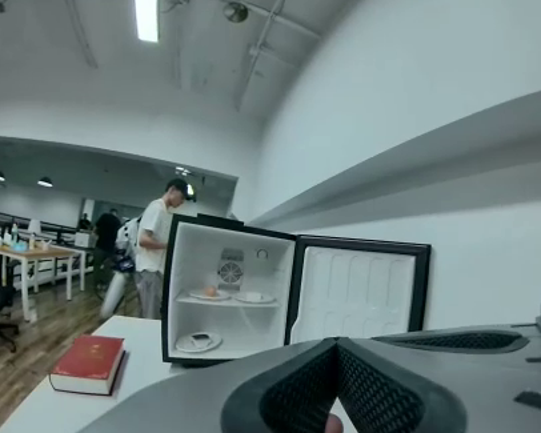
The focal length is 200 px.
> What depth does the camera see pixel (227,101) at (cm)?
294.0
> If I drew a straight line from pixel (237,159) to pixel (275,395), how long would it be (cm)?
297.8
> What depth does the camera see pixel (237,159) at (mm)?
2875
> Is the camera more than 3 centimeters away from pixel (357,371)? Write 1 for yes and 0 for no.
1
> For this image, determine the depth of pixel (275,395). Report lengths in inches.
2.3
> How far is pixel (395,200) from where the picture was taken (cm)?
59.4
